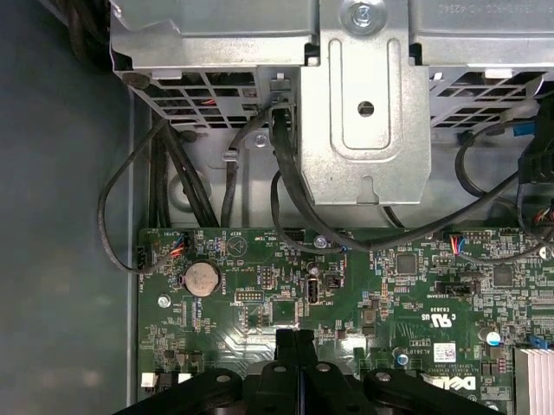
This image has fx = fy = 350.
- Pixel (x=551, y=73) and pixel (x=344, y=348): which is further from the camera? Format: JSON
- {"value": "pixel (x=344, y=348)"}
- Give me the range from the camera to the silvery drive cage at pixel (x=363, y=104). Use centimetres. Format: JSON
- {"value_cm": 12.9}
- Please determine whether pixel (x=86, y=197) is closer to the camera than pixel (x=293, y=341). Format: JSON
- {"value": false}
